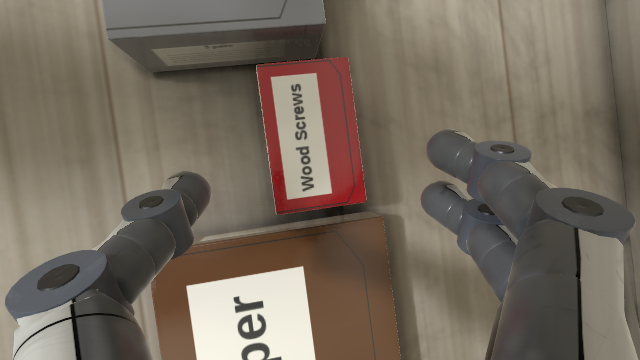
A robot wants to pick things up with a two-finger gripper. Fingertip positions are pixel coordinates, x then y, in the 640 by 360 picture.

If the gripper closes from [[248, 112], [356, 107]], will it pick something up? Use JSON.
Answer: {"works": true}

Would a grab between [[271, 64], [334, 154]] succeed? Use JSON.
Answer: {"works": false, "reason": "finger_hits_object"}

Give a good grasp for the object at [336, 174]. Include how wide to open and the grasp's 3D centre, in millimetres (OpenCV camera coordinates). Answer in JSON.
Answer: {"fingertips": [[249, 148], [363, 134]], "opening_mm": 73, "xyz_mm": [-8, -24, 195]}

